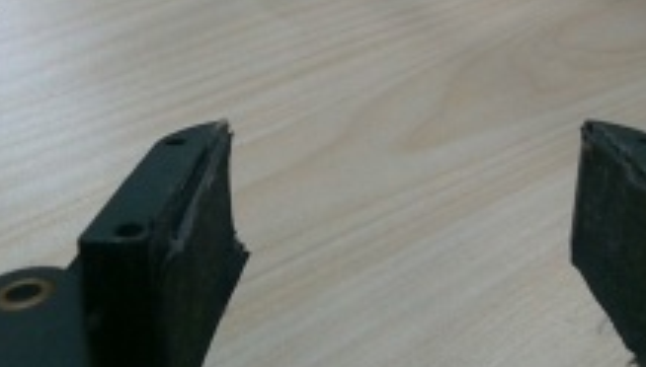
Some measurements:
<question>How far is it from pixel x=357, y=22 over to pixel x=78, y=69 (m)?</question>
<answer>~0.104 m</answer>
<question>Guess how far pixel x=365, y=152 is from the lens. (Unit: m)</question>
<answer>~0.197 m</answer>
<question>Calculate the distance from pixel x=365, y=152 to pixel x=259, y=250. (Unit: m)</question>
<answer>~0.048 m</answer>
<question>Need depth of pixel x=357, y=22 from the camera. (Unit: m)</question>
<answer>~0.250 m</answer>
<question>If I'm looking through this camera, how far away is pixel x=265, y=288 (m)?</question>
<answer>~0.162 m</answer>
